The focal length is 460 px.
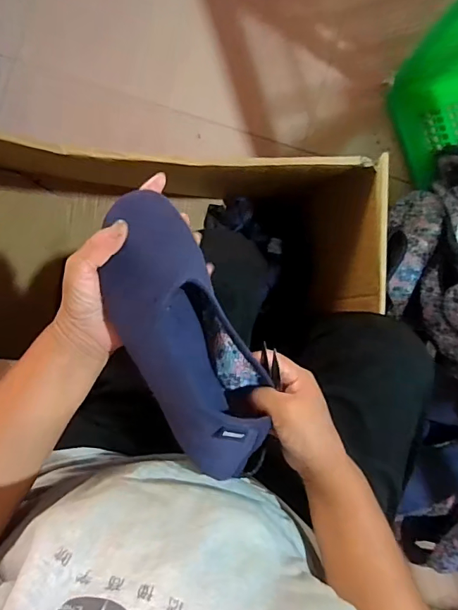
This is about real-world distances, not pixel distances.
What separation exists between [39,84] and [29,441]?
0.83 meters

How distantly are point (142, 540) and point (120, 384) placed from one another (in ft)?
0.74

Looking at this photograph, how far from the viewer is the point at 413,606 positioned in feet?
1.26

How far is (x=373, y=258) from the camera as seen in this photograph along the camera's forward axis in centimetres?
66.8

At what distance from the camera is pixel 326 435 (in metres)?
0.42

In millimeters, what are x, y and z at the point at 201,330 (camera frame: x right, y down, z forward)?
(-27, 25, 435)

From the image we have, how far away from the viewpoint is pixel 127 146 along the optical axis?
97.2cm

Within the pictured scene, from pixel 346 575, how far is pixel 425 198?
67.0 centimetres

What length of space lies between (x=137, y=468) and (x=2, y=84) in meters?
0.86

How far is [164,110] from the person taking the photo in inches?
38.41

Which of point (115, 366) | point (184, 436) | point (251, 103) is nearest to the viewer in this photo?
point (184, 436)

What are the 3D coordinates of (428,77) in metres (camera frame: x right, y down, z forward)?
(0.363, -0.418, 0.925)

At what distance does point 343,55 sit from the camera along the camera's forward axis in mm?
960

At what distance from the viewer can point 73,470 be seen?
455 millimetres

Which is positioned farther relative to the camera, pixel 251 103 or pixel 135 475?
pixel 251 103

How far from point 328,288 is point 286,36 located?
0.55 meters

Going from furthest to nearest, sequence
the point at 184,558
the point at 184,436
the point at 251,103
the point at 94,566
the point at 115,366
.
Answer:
the point at 251,103, the point at 115,366, the point at 184,436, the point at 184,558, the point at 94,566

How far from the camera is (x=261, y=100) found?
3.266 ft

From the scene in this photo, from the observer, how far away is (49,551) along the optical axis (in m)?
0.25

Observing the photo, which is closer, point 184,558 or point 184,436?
point 184,558

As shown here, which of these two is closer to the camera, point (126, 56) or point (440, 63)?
point (440, 63)

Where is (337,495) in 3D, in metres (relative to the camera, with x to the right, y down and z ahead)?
(0.094, 0.167, 0.409)

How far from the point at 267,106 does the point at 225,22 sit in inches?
7.37
